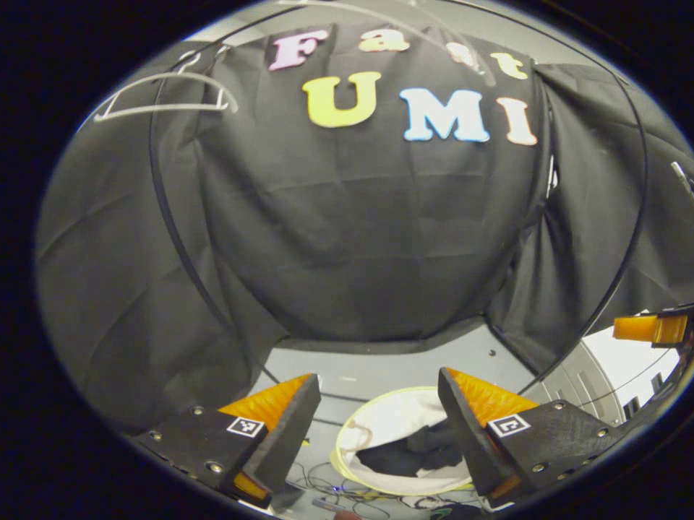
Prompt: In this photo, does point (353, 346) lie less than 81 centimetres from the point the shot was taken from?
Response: No

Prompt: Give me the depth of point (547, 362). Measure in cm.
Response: 69.3 centimetres

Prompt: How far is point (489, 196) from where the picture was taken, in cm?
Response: 81.0 centimetres

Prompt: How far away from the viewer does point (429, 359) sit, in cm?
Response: 93.6 centimetres

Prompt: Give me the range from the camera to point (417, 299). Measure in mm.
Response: 1015 millimetres

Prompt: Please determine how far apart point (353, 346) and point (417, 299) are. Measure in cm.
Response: 42.7 centimetres

